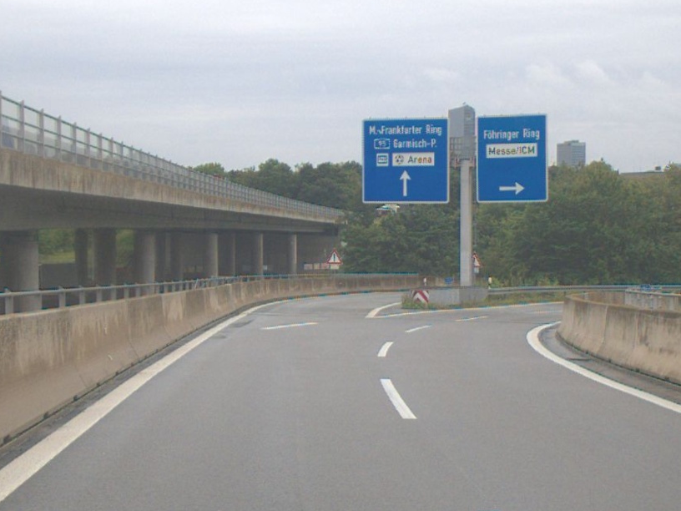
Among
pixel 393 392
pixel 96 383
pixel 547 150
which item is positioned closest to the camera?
pixel 96 383

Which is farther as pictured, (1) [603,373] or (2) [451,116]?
(2) [451,116]

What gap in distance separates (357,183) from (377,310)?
15.9 m

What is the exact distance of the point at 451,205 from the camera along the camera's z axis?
235 ft

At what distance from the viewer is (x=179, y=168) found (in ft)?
204

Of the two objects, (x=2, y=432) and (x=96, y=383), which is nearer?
(x=2, y=432)

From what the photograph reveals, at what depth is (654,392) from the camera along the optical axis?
1890cm

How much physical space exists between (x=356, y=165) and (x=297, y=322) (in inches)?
1211

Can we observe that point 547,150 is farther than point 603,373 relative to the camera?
Yes

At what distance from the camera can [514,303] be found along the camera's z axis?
6897cm

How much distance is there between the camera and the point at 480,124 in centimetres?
7097

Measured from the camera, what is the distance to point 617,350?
83.0ft

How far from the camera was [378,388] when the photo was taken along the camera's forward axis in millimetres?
18610

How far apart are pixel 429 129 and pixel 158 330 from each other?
1838 inches

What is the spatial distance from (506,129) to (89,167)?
35.4 metres

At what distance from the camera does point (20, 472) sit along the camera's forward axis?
33.7 feet

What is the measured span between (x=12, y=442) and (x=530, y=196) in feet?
198

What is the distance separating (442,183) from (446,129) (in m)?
2.72

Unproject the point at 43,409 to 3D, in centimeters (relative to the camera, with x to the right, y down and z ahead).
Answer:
(-295, 146, 1329)

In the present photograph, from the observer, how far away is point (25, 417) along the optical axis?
12326 mm

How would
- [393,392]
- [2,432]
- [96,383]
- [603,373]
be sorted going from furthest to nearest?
[603,373] → [393,392] → [96,383] → [2,432]

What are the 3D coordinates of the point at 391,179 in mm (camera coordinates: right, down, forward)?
(2739, -3893, 72472)

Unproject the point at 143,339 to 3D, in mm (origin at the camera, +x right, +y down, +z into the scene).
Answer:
(-3527, 1421, 23938)
